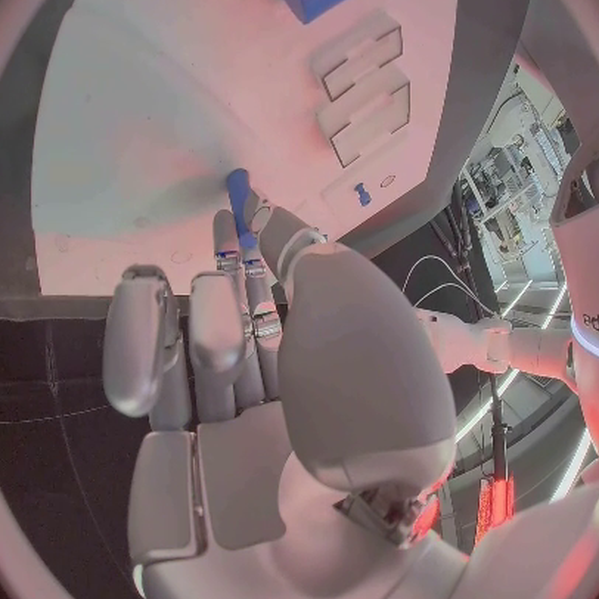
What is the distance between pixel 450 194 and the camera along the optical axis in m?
0.482

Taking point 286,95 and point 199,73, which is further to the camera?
point 286,95

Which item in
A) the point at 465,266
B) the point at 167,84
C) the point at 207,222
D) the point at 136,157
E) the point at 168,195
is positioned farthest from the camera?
the point at 465,266

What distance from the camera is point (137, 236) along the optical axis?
0.438 ft

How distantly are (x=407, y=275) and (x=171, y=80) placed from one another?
0.793m

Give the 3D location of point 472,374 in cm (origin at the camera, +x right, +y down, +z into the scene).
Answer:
(109.7, 40.2, 95.8)

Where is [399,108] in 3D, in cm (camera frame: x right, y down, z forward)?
(7.3, -11.0, 10.7)

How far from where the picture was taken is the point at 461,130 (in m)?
0.187

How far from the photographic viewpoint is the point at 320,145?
14.3 cm

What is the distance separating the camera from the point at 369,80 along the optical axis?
8.8 cm

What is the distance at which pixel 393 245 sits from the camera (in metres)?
0.697

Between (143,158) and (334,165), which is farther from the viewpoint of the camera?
(334,165)

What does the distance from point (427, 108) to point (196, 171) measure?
21.4 cm

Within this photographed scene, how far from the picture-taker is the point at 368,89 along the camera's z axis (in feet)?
0.306

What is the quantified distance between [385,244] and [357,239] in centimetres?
24.6

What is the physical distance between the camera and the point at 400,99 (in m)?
0.100

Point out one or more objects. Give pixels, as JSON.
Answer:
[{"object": "small blue pin", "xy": [239, 207]}]

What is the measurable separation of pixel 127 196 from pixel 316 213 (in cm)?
19.7
